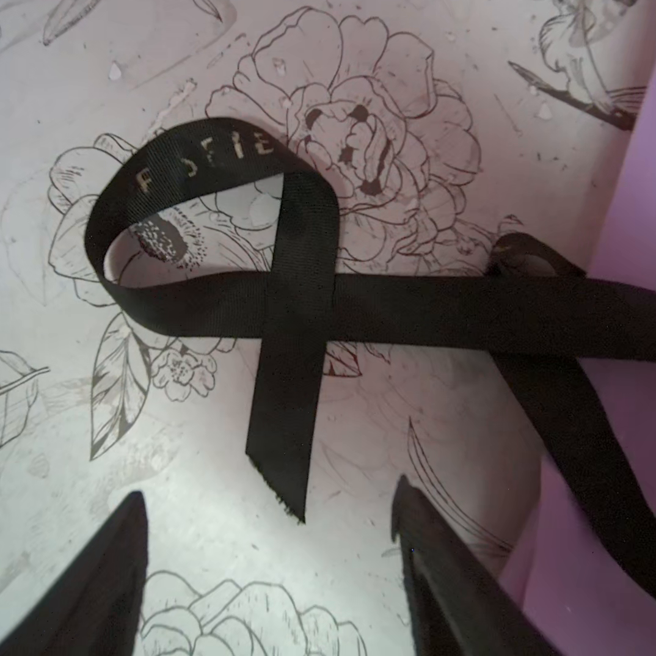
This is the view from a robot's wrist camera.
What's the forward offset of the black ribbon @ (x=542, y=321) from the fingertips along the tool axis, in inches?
2.3 in ahead.
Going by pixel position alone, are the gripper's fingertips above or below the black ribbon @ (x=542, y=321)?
The gripper's fingertips appear below the black ribbon @ (x=542, y=321) in the photo.
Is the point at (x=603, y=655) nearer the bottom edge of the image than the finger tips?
Yes.
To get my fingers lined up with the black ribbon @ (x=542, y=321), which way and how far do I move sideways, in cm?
My estimate is 9.4 cm right.
